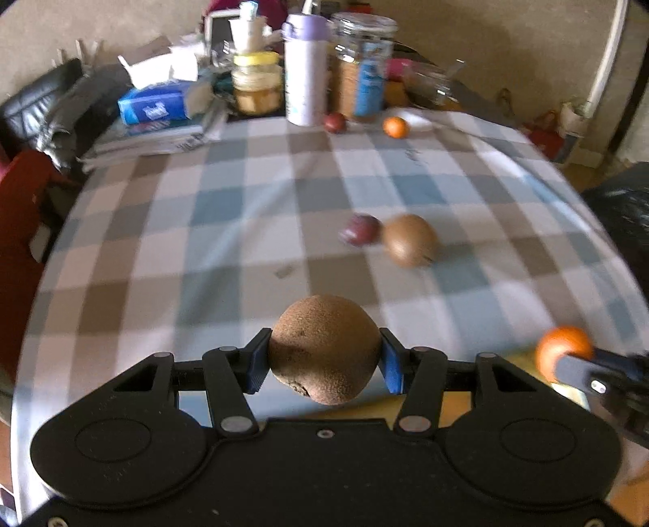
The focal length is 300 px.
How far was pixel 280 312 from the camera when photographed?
26.7 cm

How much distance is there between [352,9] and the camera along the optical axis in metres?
1.060

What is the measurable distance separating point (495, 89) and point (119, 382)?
2148 millimetres

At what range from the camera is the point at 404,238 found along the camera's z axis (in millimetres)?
274

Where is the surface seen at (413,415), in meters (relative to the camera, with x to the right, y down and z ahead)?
(0.020, 0.035, 0.063)

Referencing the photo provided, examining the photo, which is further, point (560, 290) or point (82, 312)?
point (560, 290)

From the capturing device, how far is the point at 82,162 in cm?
42.3

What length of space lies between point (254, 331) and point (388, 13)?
1631 mm

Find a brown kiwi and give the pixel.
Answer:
(324,348)

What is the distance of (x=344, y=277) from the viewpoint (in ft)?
0.959

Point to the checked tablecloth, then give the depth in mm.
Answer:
(226, 211), 341 mm

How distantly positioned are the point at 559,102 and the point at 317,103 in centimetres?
224.8

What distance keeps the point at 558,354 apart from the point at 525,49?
208.3cm

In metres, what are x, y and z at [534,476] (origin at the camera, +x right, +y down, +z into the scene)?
(0.039, 0.040, 0.036)

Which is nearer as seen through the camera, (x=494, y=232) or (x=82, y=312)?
(x=82, y=312)

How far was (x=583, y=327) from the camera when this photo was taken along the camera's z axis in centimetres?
26.1

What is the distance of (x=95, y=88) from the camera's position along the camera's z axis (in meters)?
0.551

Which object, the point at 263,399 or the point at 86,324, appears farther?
the point at 86,324

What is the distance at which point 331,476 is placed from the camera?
46 mm
